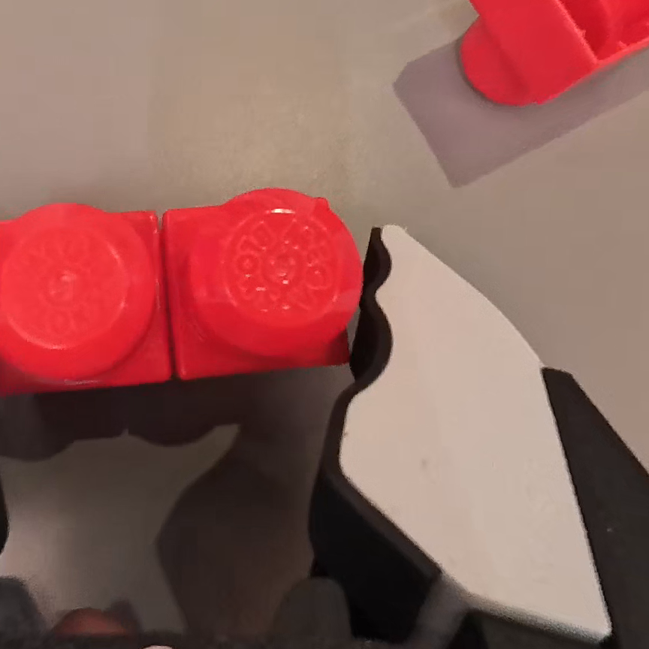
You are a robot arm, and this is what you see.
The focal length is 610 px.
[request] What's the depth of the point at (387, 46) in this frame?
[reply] about 163 millimeters
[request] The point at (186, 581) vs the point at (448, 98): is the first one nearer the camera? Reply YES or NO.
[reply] YES
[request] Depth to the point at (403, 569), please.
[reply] about 71 millimeters
